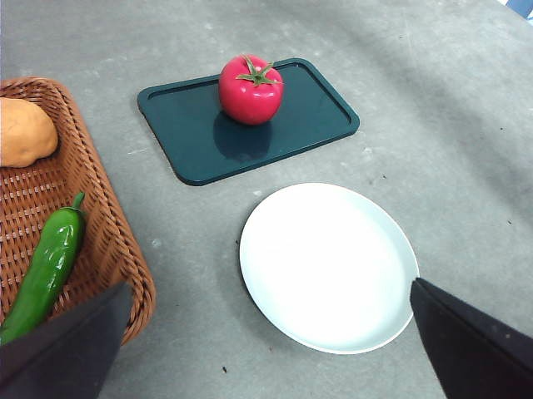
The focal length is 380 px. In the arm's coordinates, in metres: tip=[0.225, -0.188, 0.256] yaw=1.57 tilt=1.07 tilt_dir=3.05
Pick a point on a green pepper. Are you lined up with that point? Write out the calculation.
Green pepper: pixel (45, 262)
Where the gripper would land if it went straight down: below the picture
Error right in the picture ≈ -0.157 m
Error up in the picture ≈ 0.104 m
Picture right, in the arm's axes = (cos(yaw), sin(yaw)) = (cos(1.57), sin(1.57)) = (0.001, 1.000)
Picture up, in the arm's axes = (-sin(yaw), cos(yaw)) = (-1.000, 0.001)
Move = error right × picture right + error up × picture up = -0.157 × (0.001, 1.000) + 0.104 × (-1.000, 0.001) = (-0.104, -0.157) m
Target = tip + move = (0.225, -0.188) + (-0.104, -0.157) = (0.121, -0.345) m
Length of the move = √((-0.104)² + (-0.157)²) = 0.188 m
Lined up (within 0.02 m)? 0.188 ≥ 0.02, so no
